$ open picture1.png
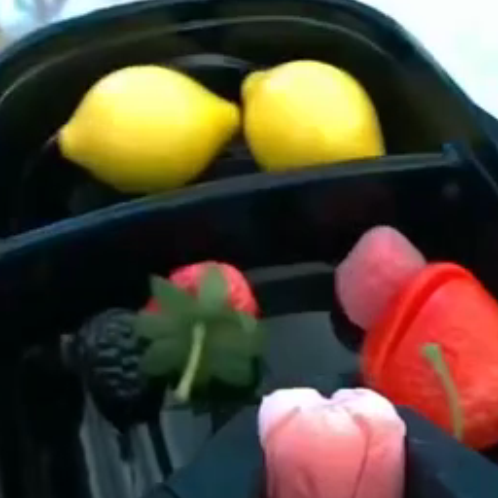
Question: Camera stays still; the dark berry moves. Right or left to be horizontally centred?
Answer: Right

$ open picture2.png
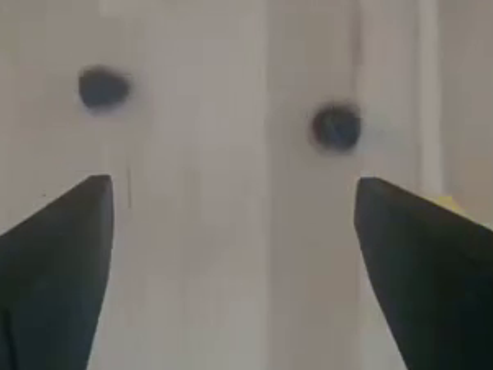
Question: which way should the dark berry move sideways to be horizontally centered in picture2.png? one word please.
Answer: Left

